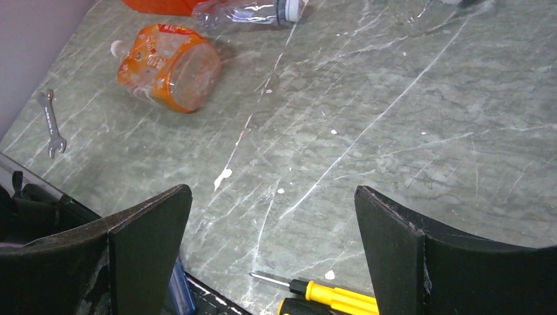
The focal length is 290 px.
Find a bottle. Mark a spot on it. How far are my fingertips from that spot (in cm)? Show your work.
Where the fingertips would meet: pixel (272, 192), depth ≈ 14.9 cm
Bottle: pixel (171, 65), depth ≈ 36.8 cm
Forward = object depth − fingertip depth = 36.8 − 14.9 = 21.9 cm
Right of the fingertips ≈ -14.0 cm
Down from the fingertips ≈ -13.7 cm
Total distance = √(forward² + right² + down²) = √(21.9² + (-14.0)² + (-13.7)²) = 29.4 cm
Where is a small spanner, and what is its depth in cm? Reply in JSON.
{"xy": [56, 144], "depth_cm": 49.5}
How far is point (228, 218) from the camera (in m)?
0.35
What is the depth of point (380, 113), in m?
0.33
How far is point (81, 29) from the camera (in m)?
0.60
